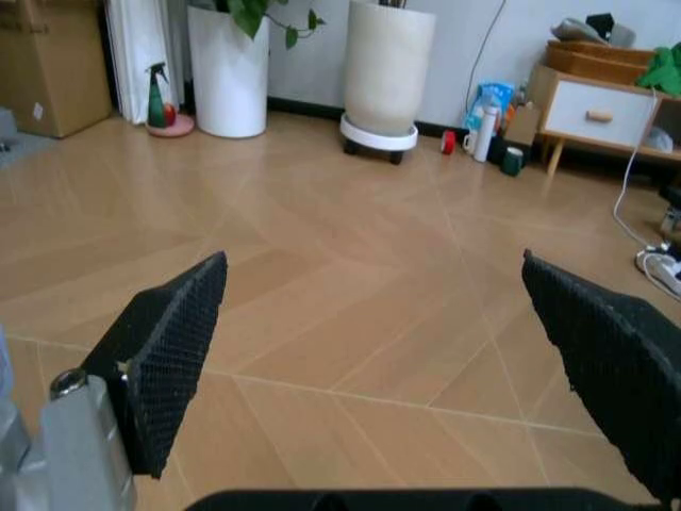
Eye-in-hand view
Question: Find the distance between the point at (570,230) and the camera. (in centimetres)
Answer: I'd say 141.8 cm.

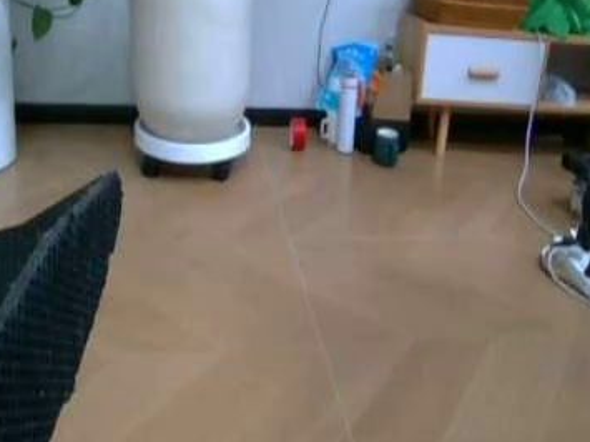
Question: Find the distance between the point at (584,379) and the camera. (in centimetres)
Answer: I'd say 113.0 cm.

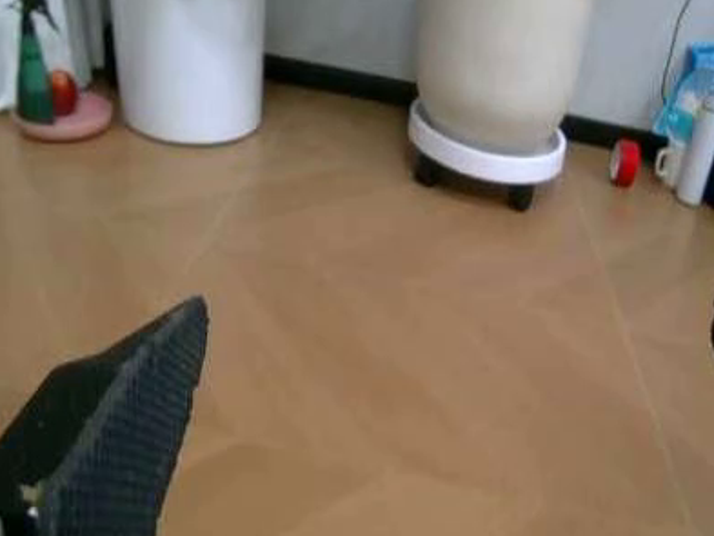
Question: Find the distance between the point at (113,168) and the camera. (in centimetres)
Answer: I'd say 134.7 cm.

